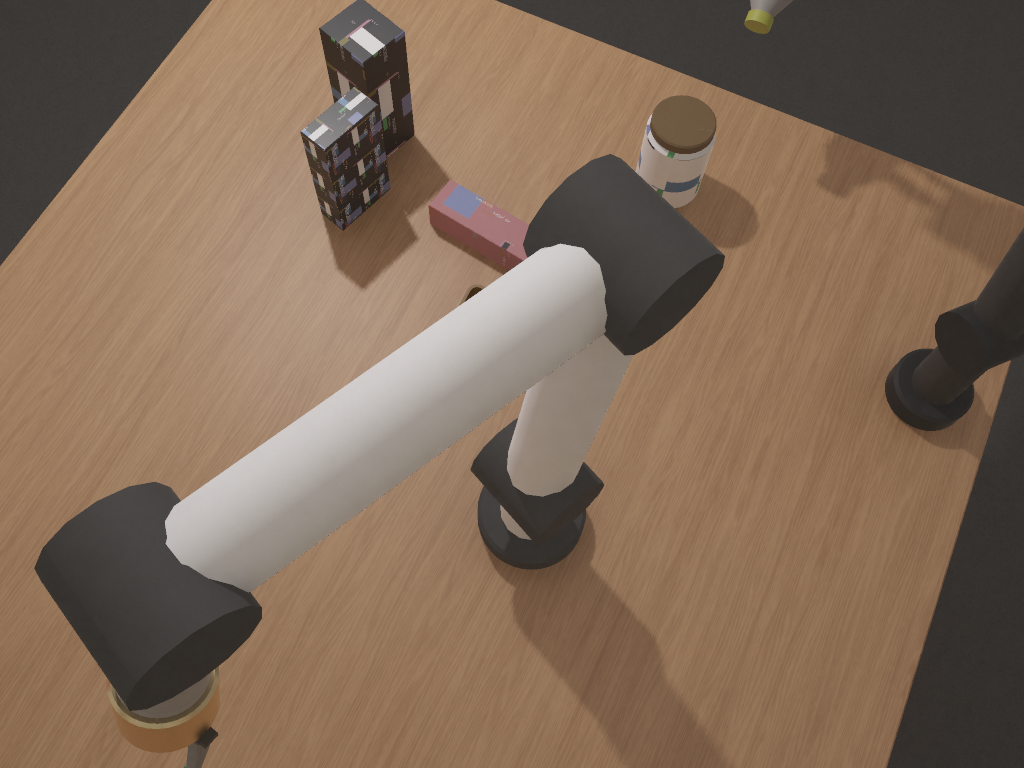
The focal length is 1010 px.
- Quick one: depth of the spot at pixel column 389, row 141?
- About 128.1 cm
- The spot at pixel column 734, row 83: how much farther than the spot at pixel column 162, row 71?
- About 91.4 cm
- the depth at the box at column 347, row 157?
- About 115.4 cm
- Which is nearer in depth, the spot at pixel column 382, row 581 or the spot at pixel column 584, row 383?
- The spot at pixel column 584, row 383
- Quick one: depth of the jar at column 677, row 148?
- About 117.2 cm
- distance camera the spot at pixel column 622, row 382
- About 118.7 cm
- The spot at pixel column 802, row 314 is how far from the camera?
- About 123.0 cm
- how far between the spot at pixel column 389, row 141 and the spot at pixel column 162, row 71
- About 33.8 cm
